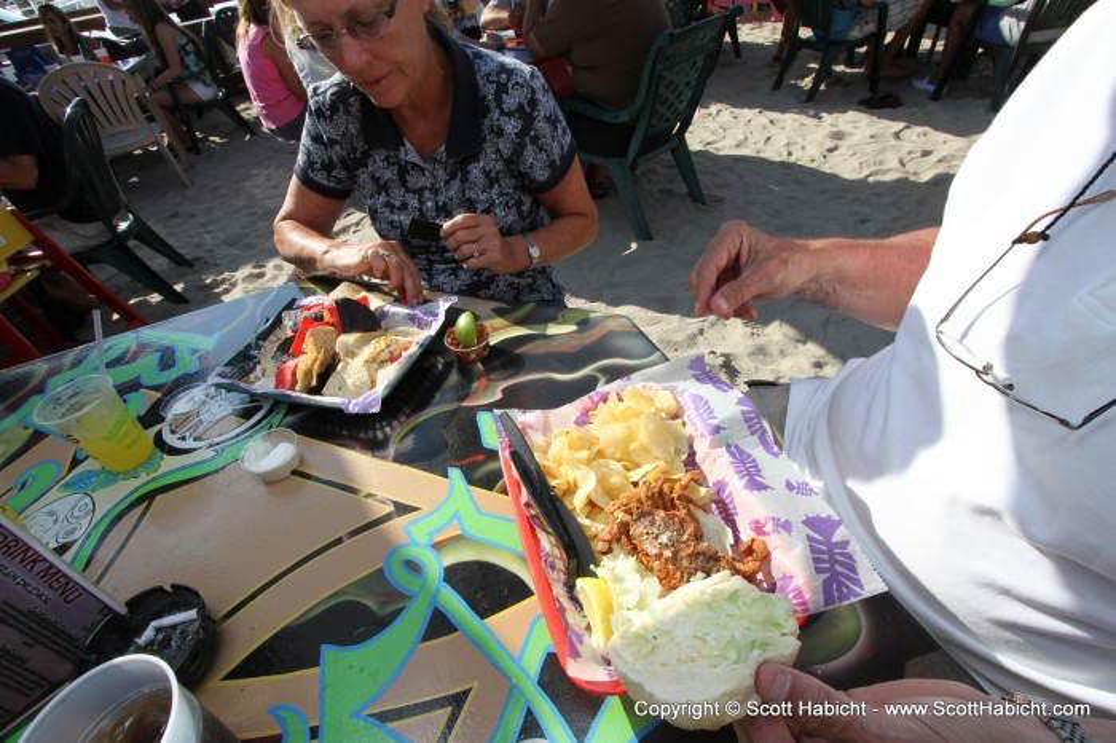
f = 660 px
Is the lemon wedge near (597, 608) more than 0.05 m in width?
no
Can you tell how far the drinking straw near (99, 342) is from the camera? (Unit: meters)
0.760 m
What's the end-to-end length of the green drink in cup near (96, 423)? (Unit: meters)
0.124 m
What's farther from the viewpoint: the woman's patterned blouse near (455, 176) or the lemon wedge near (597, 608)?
the woman's patterned blouse
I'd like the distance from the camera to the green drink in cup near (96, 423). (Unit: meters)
0.692 m
